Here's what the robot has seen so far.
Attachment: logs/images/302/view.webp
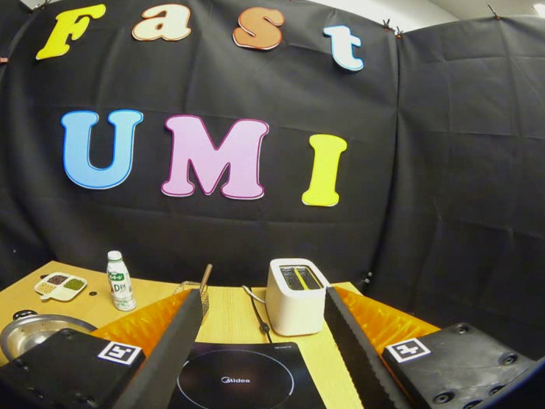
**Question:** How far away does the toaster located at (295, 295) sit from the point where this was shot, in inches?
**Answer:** 20.6 inches

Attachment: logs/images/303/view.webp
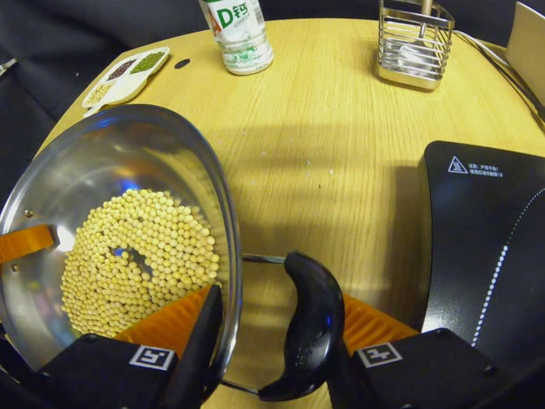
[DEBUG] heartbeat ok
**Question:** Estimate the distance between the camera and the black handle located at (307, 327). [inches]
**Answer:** 3.7 inches

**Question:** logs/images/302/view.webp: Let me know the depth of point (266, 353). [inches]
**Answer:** 17.1 inches

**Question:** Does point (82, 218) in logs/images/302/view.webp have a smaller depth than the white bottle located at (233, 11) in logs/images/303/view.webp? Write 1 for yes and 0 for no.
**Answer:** 0

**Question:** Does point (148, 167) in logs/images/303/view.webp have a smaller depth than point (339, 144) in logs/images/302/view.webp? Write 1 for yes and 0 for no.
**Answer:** 1

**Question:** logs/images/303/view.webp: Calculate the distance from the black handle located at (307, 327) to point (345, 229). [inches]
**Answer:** 3.7 inches

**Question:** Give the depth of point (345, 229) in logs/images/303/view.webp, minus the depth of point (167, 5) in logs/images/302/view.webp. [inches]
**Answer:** -18.4 inches

